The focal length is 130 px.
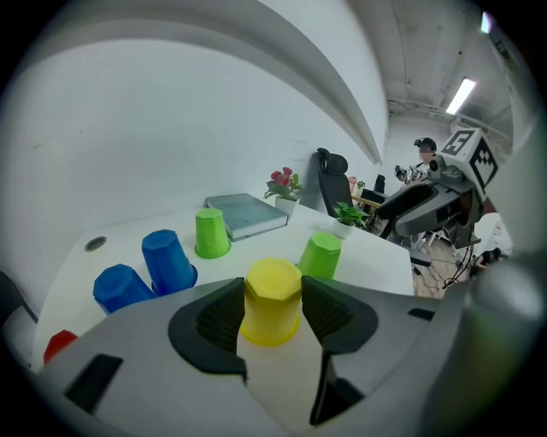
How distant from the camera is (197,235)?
211mm

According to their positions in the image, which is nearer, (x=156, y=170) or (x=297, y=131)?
(x=156, y=170)

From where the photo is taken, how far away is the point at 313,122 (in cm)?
66.1

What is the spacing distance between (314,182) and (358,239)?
64.6 centimetres

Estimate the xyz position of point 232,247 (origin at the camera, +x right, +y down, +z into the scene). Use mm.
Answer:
(-85, 64, 257)

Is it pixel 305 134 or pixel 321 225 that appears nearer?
pixel 321 225

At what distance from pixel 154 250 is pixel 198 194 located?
33.8 cm

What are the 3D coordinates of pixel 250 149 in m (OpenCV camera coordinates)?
(-0.089, -0.268, 0.480)

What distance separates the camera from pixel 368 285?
0.189m

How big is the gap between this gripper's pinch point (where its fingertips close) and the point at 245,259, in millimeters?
138

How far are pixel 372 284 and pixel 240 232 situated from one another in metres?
0.288

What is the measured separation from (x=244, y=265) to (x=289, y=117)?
668mm

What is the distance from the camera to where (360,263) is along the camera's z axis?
0.800 feet

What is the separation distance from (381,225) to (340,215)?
3297 millimetres

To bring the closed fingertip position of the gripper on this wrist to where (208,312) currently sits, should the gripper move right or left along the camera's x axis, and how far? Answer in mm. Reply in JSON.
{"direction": "left", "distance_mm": 40}

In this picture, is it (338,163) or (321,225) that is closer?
(321,225)

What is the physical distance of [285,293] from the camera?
0.083 metres

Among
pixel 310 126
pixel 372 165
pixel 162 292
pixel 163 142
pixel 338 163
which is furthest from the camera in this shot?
pixel 372 165

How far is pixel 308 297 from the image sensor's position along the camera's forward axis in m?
0.085

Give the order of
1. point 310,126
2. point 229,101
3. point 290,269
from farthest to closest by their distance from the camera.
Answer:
point 310,126
point 229,101
point 290,269

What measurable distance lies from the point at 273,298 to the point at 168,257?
0.437 feet

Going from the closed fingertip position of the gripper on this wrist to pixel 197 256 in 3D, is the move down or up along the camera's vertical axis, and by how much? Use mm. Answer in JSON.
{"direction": "down", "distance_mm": 22}

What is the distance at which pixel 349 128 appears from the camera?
1.045m

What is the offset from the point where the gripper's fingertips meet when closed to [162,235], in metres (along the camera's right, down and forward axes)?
(-0.151, -0.029, 0.027)

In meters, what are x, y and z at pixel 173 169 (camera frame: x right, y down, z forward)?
(-0.302, -0.143, 0.324)

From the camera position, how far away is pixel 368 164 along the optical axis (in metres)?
2.111

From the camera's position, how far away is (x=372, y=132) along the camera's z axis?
45.36 inches
